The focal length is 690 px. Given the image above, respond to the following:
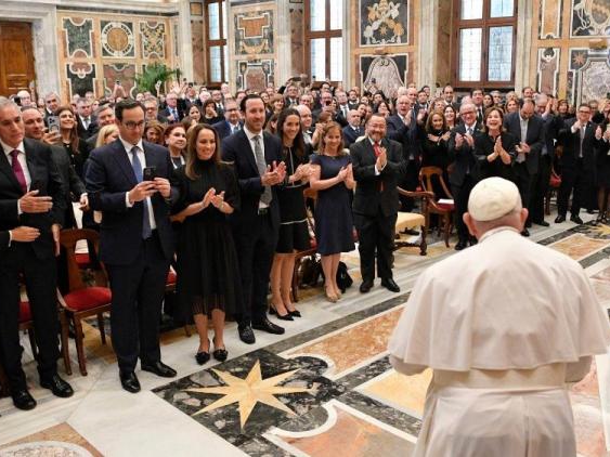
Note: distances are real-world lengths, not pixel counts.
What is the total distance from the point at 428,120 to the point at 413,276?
7.89ft

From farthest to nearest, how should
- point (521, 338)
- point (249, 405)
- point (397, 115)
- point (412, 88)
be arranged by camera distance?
point (412, 88), point (397, 115), point (249, 405), point (521, 338)

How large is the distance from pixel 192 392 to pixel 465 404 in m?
2.51

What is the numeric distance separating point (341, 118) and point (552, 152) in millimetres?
2946

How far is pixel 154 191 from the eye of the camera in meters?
3.94

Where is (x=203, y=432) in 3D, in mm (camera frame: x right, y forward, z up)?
(-551, 3747, -1105)

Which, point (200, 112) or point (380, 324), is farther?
point (200, 112)

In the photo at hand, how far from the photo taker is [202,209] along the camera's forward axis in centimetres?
437

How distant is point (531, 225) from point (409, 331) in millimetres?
7042

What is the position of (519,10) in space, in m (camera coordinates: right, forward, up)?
(3.72, 11.88, 3.78)

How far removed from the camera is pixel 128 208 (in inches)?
159

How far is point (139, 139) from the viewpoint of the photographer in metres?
4.11

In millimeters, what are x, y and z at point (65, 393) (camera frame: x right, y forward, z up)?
(-1446, 4200, -998)

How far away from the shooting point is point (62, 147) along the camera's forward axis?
17.1 ft

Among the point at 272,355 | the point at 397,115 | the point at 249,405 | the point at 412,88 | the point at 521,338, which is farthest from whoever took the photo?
the point at 412,88

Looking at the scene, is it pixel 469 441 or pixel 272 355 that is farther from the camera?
pixel 272 355

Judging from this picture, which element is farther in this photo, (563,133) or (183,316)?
(563,133)

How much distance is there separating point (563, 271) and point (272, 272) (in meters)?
3.56

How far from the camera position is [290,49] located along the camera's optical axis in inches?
614

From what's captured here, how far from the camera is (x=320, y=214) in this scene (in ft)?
18.6

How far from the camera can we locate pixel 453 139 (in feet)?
25.0

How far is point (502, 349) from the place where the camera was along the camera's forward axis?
2.01m

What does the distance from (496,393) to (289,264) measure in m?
3.53
